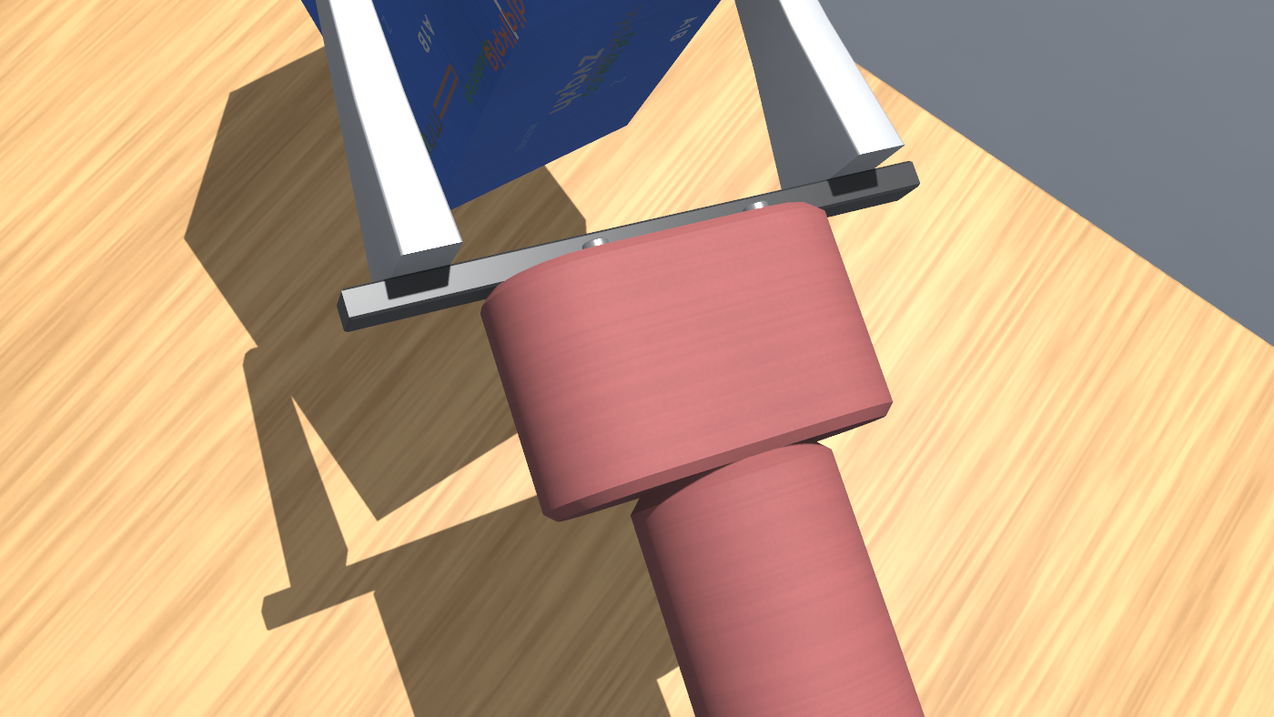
<question>What's the distance from my viewpoint to point (264, 365) in centimeters?</question>
<answer>36.0</answer>
<question>More than 37 cm between the camera and point (653, 552)?</question>
<answer>no</answer>
<question>From where the camera sits, does point (526, 149) lie nearer than point (1050, 555)?</question>
<answer>yes</answer>
<question>Are the camera and point (402, 211) separated by more than 49 cm?</question>
<answer>no</answer>
